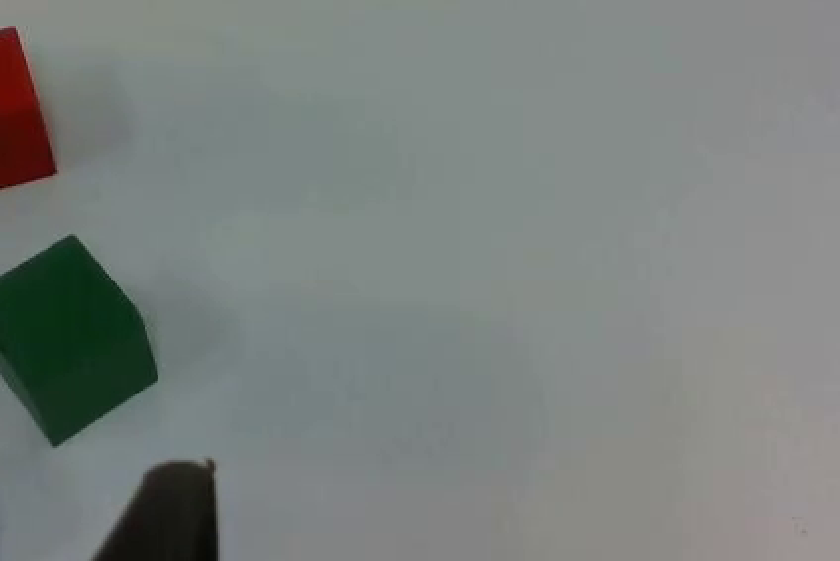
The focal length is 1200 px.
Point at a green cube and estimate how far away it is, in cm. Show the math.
Position in the image: (60, 332)
Opposite edges: (19, 266), (112, 409)
Span in the image = sqrt((112 - 19)^2 + (409 - 266)^2) = 171 px
Actual span ≈ 6.6 cm
Distance = focal length * actual span / span in the image = 1200 * 6.6 / 171 = 46.3 cm
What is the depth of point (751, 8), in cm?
58.5
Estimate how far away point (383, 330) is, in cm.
48.8
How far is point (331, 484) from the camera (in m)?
0.449
